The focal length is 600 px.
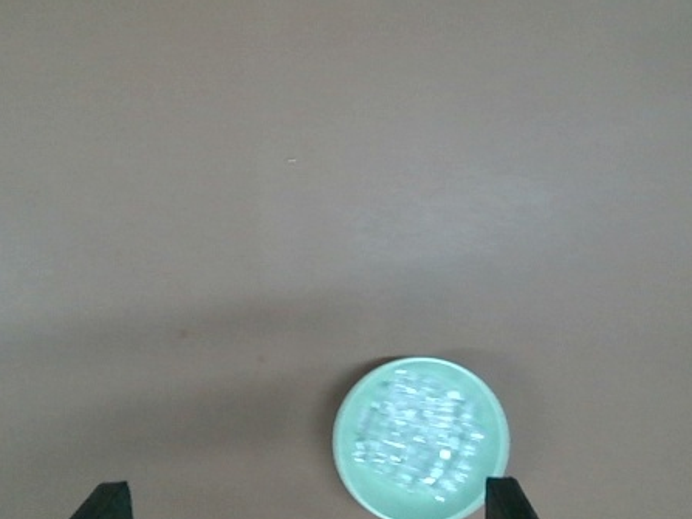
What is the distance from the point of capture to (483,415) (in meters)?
0.487

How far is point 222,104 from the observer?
1.717 feet

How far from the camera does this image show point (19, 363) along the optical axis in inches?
20.66

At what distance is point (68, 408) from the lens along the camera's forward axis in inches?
20.62

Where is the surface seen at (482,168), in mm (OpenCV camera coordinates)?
(118, -79, 520)

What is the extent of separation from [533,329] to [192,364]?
0.980 ft

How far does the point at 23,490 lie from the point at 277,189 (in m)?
0.349

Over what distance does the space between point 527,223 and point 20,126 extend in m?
0.451

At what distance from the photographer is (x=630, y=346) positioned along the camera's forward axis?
1.698ft

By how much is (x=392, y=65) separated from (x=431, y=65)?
34mm

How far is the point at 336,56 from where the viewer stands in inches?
20.56

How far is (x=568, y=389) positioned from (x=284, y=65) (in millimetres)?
375

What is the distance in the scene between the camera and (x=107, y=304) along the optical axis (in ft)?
1.719

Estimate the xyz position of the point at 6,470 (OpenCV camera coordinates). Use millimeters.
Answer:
(-301, 187, 524)

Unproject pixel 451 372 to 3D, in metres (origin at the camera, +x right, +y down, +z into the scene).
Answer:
(0.085, 0.092, 0.483)

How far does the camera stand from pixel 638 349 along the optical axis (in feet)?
1.698

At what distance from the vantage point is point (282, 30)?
0.523 metres

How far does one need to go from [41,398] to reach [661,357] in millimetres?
546
